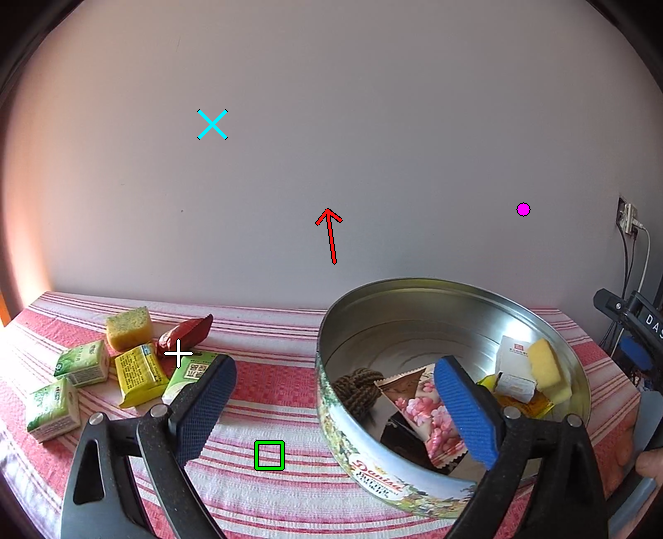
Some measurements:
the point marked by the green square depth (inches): 7
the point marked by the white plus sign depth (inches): 10
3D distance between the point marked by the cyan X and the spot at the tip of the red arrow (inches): 7
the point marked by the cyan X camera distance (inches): 10
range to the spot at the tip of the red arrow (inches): 12
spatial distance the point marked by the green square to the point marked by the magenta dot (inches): 17
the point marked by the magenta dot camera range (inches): 12
